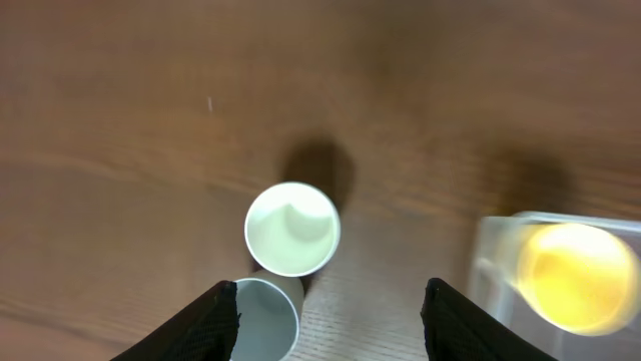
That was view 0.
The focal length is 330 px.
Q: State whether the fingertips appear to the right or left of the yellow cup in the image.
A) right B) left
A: B)
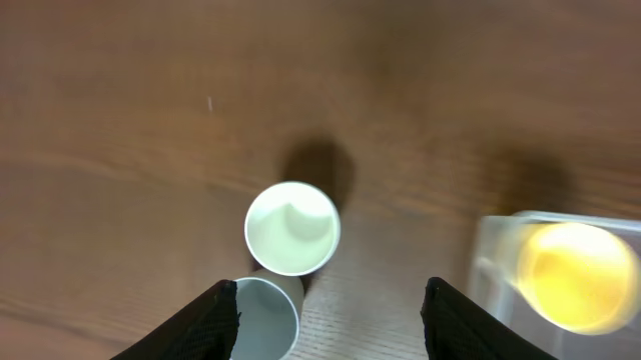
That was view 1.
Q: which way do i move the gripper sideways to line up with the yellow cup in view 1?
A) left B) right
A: B)
